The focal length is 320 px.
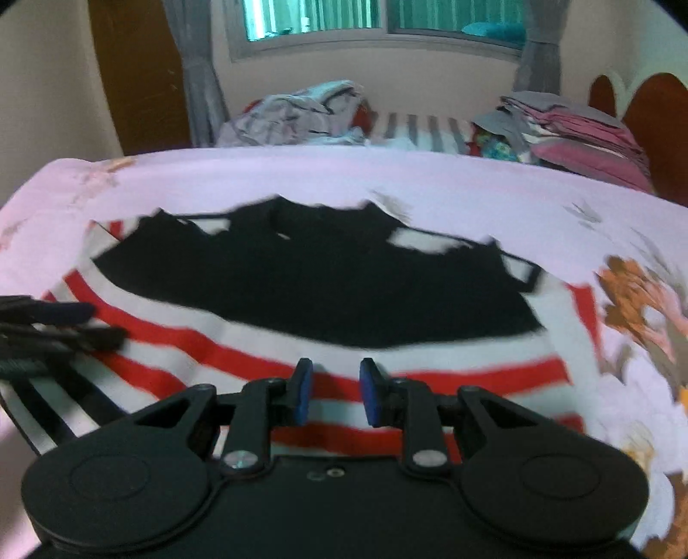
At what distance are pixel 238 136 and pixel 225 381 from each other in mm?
1147

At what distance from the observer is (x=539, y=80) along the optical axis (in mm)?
1081

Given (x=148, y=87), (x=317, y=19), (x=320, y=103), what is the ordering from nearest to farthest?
1. (x=320, y=103)
2. (x=317, y=19)
3. (x=148, y=87)

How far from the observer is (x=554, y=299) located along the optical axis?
183 millimetres

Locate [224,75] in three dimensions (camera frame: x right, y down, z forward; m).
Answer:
(-0.645, -1.257, 1.474)

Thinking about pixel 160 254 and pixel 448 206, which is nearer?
pixel 160 254

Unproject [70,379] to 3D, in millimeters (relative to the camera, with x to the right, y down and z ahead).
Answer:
(-183, 61, 157)

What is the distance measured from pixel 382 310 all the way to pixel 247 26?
6.327ft

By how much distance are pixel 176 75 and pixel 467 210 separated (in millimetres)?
2035

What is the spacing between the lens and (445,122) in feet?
4.355

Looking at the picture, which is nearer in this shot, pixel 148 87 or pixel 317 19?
pixel 317 19

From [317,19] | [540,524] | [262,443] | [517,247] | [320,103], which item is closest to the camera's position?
[540,524]

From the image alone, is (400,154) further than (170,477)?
Yes

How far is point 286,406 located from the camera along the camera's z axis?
0.297ft

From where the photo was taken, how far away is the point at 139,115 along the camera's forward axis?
5.494ft

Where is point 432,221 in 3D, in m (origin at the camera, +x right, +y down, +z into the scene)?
(0.086, -0.061, 0.269)

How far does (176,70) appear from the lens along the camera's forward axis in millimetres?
1422

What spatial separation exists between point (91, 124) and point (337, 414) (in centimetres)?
273.8

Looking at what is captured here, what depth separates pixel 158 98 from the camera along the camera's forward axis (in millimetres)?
1565

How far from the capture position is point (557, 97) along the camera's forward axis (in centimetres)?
70.7

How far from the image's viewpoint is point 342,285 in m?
0.216

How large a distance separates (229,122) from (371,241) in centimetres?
115.1

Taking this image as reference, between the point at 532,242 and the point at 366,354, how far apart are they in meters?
0.190
